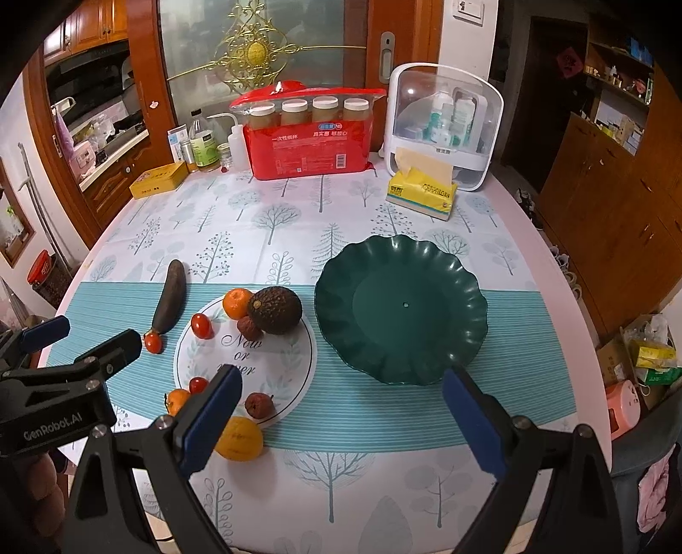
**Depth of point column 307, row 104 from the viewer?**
Depth: 43.9cm.

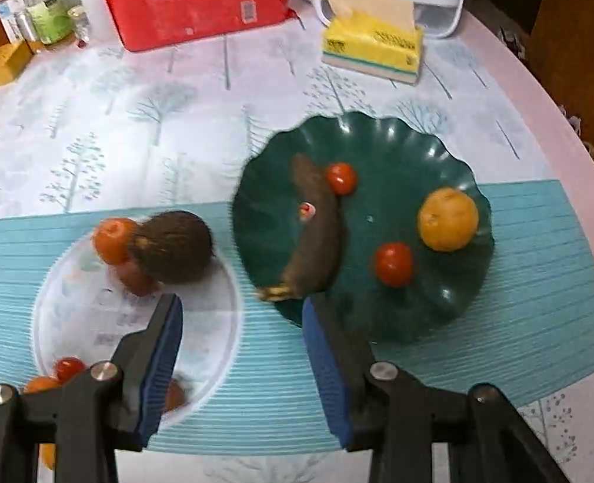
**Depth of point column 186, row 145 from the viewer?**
Depth: 37.4cm.

